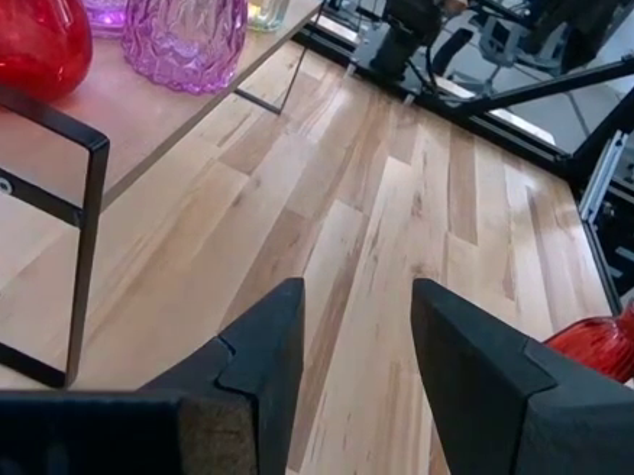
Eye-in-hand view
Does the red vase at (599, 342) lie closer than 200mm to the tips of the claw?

no

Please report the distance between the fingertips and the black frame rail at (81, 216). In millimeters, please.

Roughly 135mm.

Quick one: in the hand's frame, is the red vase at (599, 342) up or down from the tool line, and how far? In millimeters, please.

179mm down.

